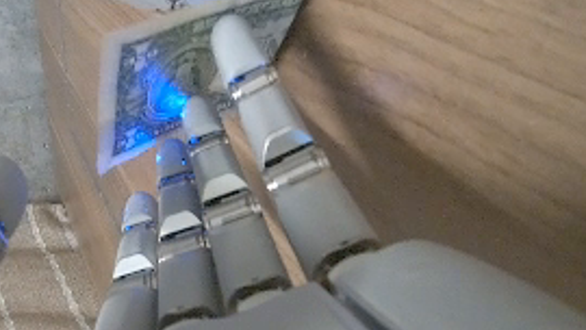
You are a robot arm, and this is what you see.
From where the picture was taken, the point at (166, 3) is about 0.23 m away.
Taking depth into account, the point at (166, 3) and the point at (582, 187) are 0.18 m apart.
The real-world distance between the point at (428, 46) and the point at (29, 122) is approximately 0.88 m.
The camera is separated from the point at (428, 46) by 0.16 m.
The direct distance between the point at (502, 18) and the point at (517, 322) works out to 0.09 m.
